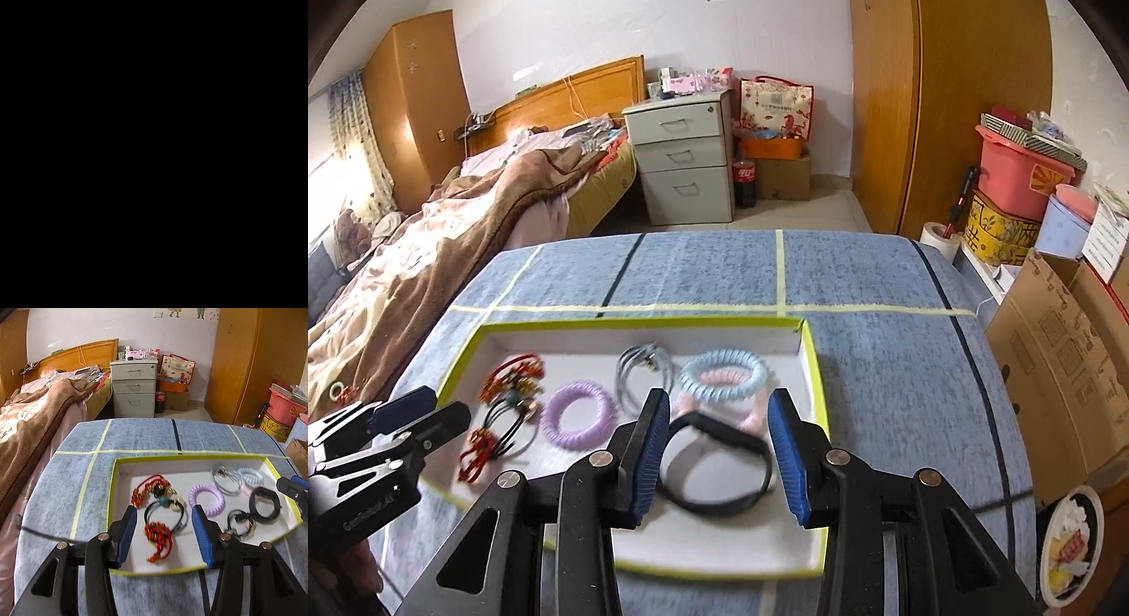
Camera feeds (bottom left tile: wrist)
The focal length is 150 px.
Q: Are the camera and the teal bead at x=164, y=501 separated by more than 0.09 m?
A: Yes
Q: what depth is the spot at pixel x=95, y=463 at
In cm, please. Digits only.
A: 24.0
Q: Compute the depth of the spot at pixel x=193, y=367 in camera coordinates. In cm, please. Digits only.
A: 125.1
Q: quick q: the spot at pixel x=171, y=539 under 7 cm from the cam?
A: No
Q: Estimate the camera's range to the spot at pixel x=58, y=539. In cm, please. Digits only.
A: 14.0
